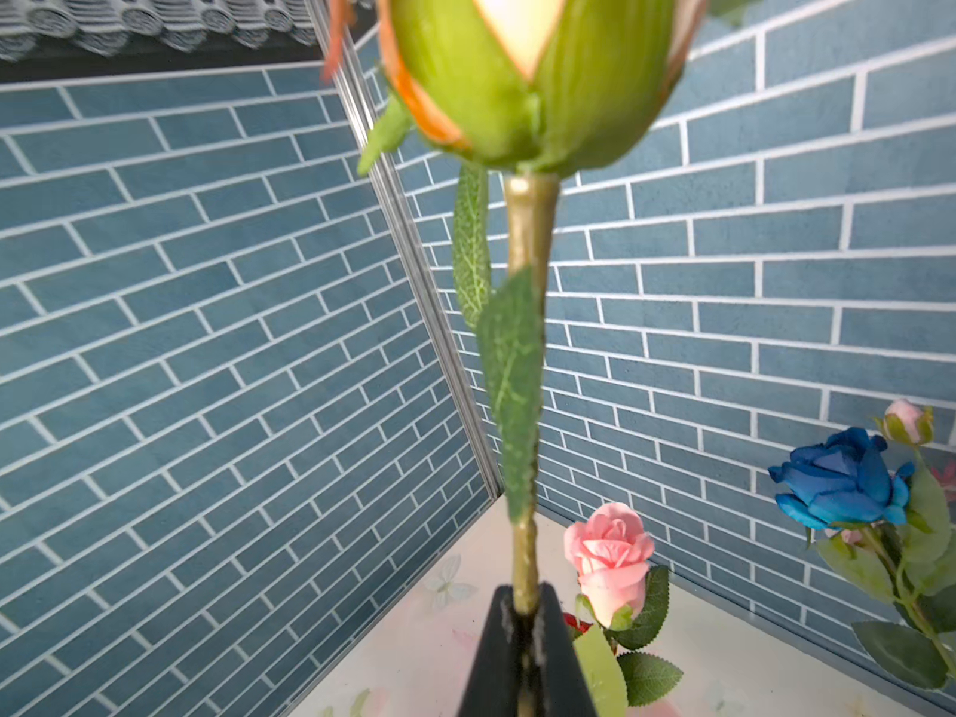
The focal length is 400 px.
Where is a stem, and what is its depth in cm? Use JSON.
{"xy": [954, 663], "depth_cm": 22.1}
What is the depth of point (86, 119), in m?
0.451
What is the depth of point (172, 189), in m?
0.510
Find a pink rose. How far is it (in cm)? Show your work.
Position in the image: (607, 544)
Edge pixels: (579, 582), (652, 541)
Apparent span = √((652 - 579)² + (582 - 541)²) = 84 px
Physical span ≈ 5.0 cm
Depth = focal length · physical span / apparent span = 400 · 5.0 / 84 = 23.8 cm
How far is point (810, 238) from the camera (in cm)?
34.6
